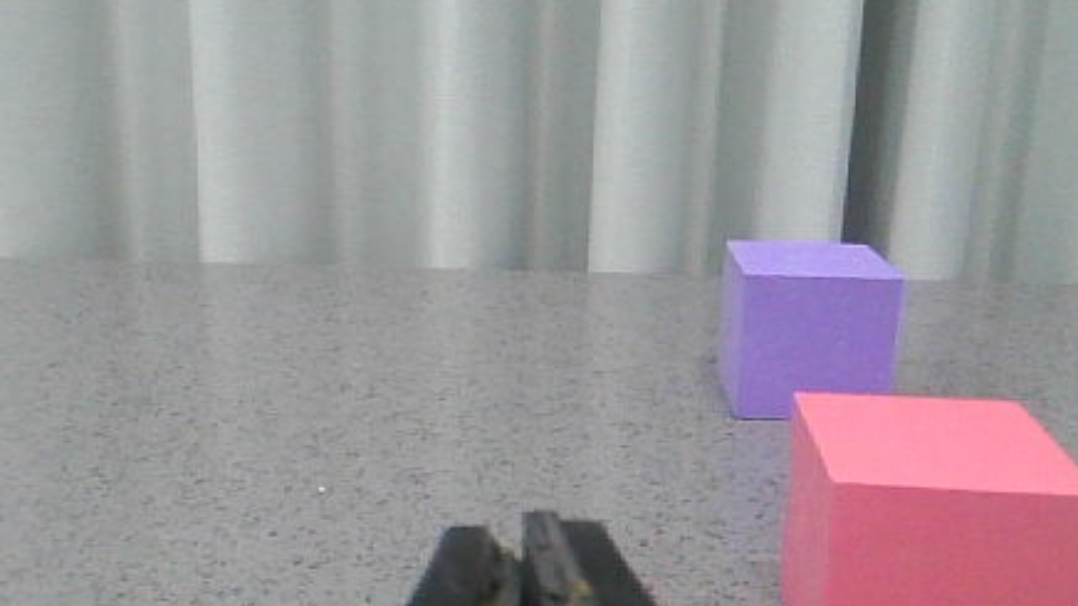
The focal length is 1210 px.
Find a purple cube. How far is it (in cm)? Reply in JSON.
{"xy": [814, 310], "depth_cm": 46.9}
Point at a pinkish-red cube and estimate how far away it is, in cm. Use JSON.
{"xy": [940, 525], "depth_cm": 27.7}
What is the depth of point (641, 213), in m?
0.707
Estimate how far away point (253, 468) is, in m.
0.427
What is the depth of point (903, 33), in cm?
68.9
